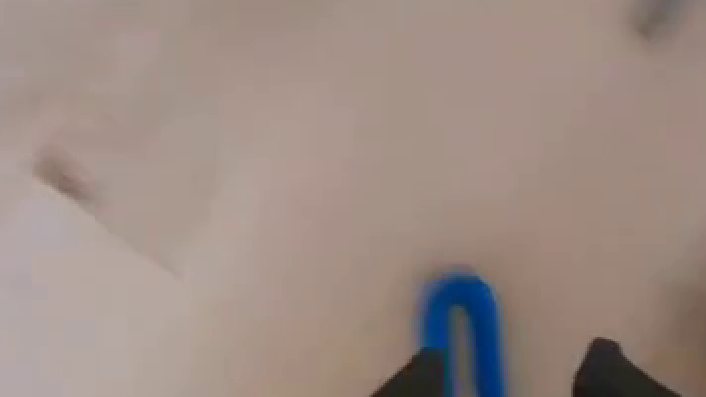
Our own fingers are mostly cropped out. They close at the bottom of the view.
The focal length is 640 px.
The separation between the fingertips and the small blue bent hook at pixel x=488, y=356 measures 3.2 cm.
